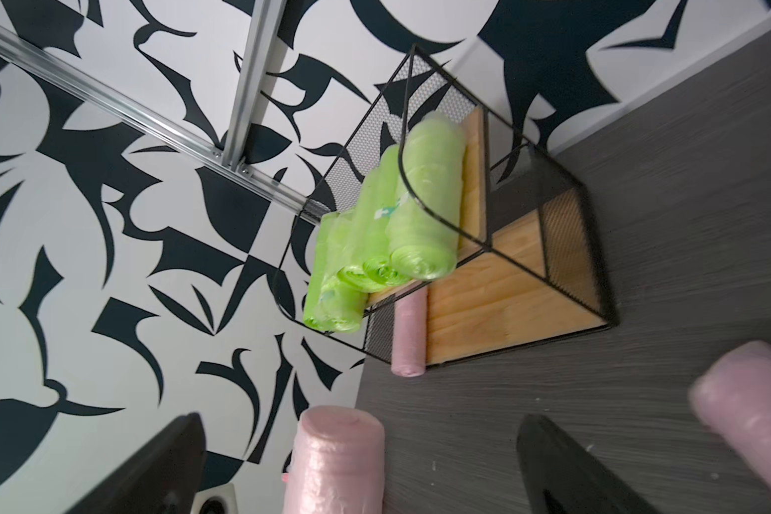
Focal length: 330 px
To back the gripper away from the end pink roll at (408, 344) along the image's horizontal axis, should it move left or right? Answer: left
Assuming the end pink roll at (408, 344) stays put, should the green-labelled roll at (376, 253) be carried down or up in the picture to reach it? Answer: down
To get the end pink roll at (408, 344) over to the green-labelled roll at (376, 253), would it have to move closer to the camera or farther from the camera? Answer: closer
